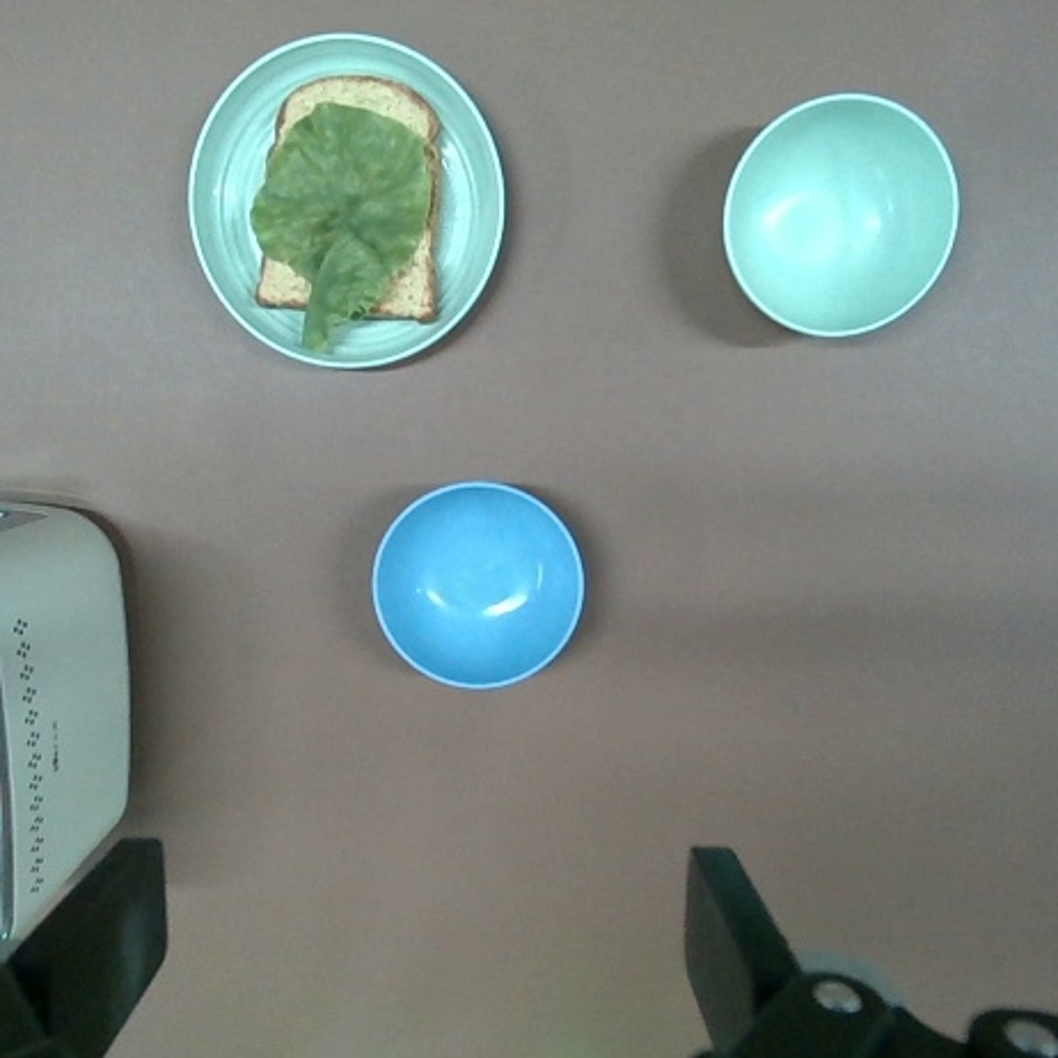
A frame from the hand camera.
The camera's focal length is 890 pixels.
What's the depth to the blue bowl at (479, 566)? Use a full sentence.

The distance from the camera to the blue bowl at (479, 566) is 607 mm.

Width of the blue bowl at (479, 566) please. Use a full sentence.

Edge to edge, the blue bowl at (479, 566) spans 139 mm.

